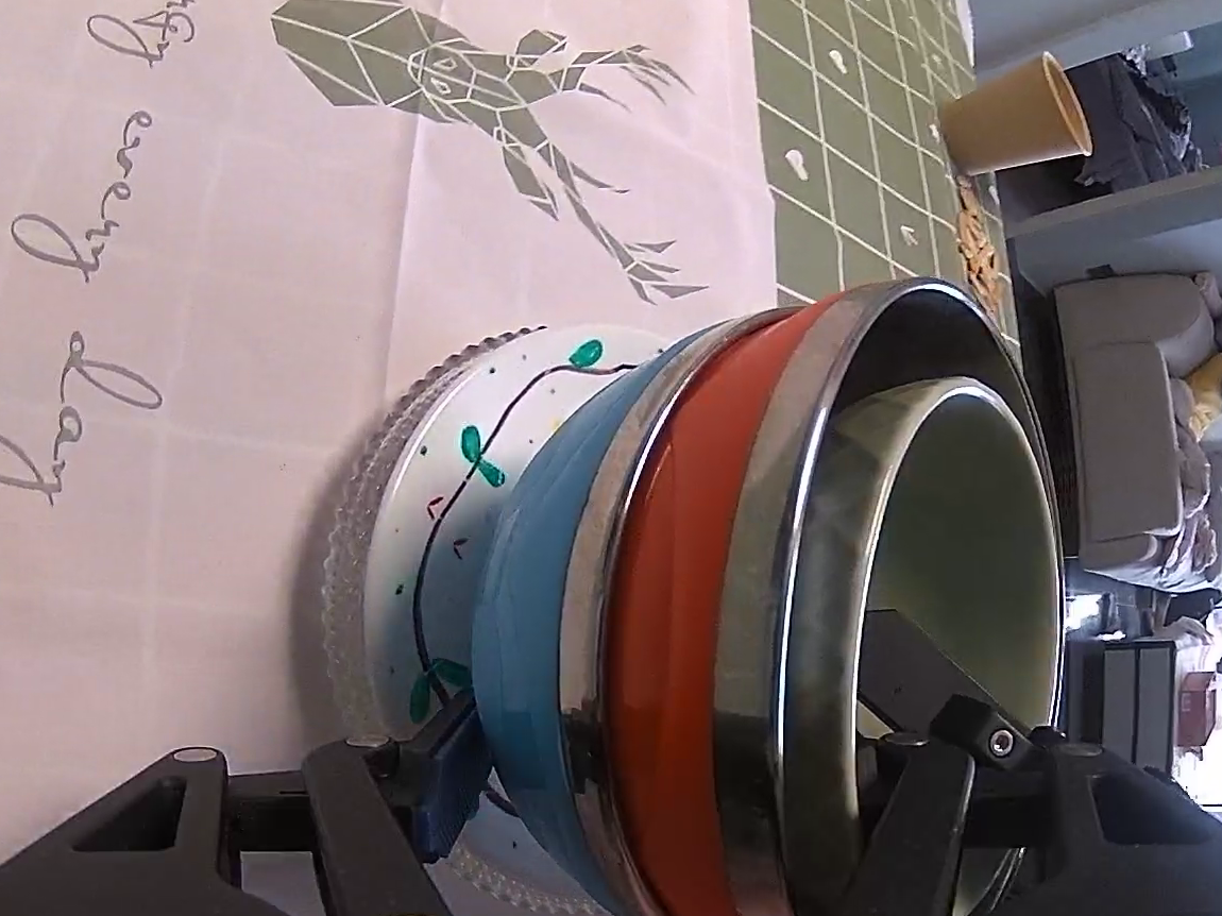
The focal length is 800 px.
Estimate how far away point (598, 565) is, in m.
0.11
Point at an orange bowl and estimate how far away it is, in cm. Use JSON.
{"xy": [673, 549], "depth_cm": 10.5}
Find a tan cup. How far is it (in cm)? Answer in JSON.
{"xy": [1015, 118], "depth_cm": 42.0}
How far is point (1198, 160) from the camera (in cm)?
327.9
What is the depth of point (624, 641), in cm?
10.5
